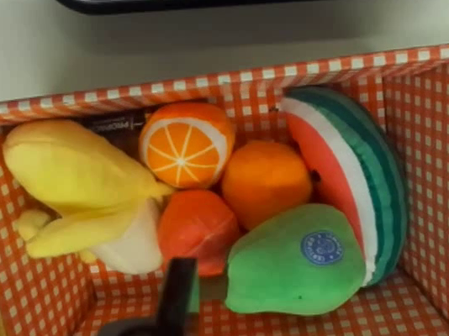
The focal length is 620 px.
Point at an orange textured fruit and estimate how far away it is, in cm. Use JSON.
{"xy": [188, 133], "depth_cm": 34.7}
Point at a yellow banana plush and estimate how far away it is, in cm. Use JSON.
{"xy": [72, 170], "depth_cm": 32.3}
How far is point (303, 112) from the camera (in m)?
0.354
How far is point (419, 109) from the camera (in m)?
0.343
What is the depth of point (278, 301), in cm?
32.3
